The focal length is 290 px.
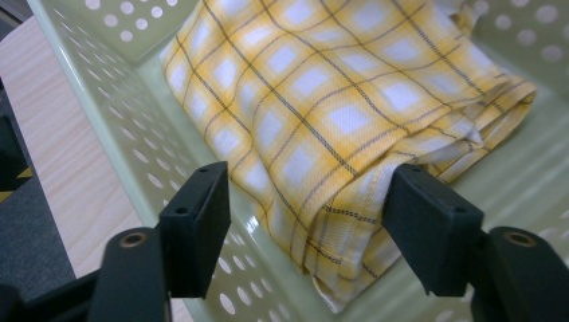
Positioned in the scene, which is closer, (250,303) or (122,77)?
(250,303)

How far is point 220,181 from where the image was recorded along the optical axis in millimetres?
92

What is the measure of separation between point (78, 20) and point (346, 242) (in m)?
0.219

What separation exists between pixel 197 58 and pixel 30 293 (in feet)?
4.016

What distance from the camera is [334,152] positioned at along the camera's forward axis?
115 millimetres

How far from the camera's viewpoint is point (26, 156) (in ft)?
3.658

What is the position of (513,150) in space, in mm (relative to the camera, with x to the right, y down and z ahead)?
(127, -6, 161)

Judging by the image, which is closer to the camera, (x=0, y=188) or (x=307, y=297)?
(x=307, y=297)

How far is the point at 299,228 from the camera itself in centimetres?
12.2

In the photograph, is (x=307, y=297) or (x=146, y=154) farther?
(x=307, y=297)

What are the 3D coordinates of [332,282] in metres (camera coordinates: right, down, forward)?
(0.021, 0.054, 0.129)

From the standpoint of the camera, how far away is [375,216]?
0.339ft

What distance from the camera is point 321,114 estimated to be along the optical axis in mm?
125

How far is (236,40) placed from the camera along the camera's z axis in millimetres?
175

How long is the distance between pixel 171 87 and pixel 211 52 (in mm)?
40

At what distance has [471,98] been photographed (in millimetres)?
140

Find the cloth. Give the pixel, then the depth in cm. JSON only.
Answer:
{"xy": [322, 101], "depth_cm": 12.8}

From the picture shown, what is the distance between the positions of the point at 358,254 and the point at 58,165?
0.781 feet
